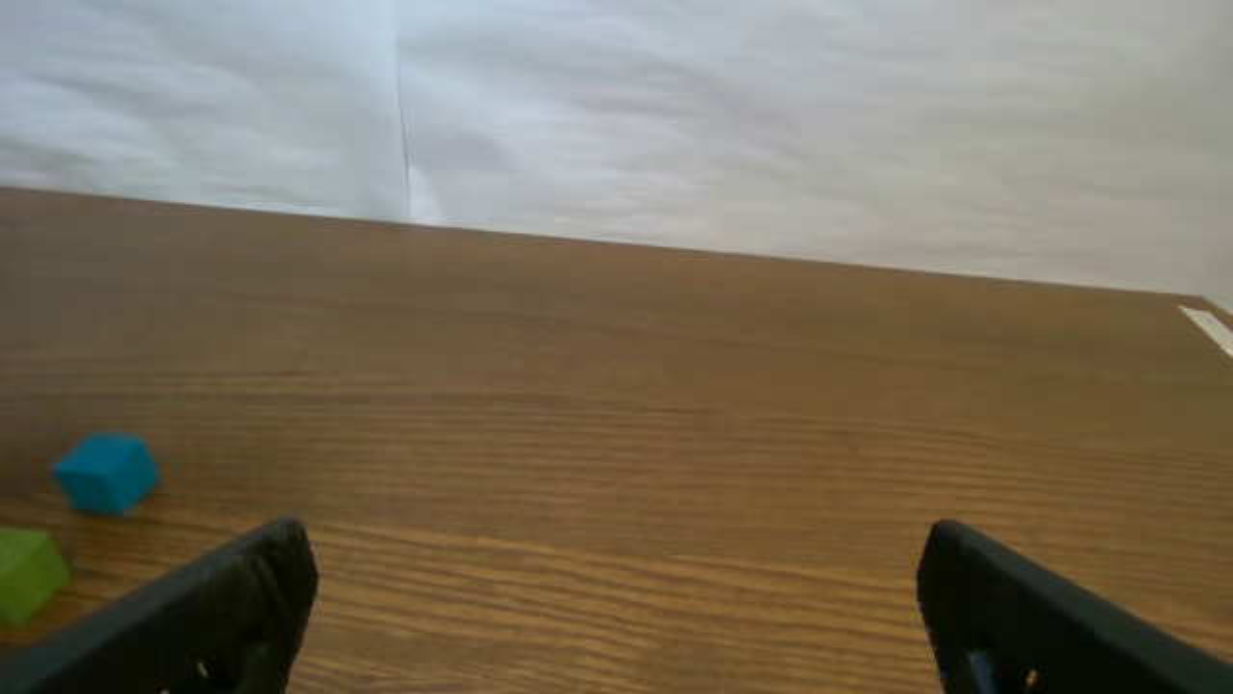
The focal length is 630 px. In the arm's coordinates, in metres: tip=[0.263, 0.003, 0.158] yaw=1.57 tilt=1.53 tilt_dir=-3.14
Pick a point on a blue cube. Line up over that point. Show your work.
Blue cube: at (103, 473)
Spot straight below the gripper: below the picture
Offset right in the picture ≈ -0.236 m
Offset up in the picture ≈ 0.150 m
Picture right, in the arm's axes = (cos(yaw), sin(yaw)) = (cos(1.57), sin(1.57)) = (0.001, 1.000)
Picture up, in the arm's axes = (-sin(yaw), cos(yaw)) = (-1.000, 0.001)
Move = offset right × picture right + offset up × picture up = -0.236 × (0.001, 1.000) + 0.150 × (-1.000, 0.001) = (-0.150, -0.236) m
New position = tip + move = (0.263, 0.003) + (-0.150, -0.236) = (0.113, -0.233) m
Length of the move = √((-0.150)² + (-0.236)²) = 0.280 m
Lined up already (within 0.02 m)? 0.280 ≥ 0.02, so no
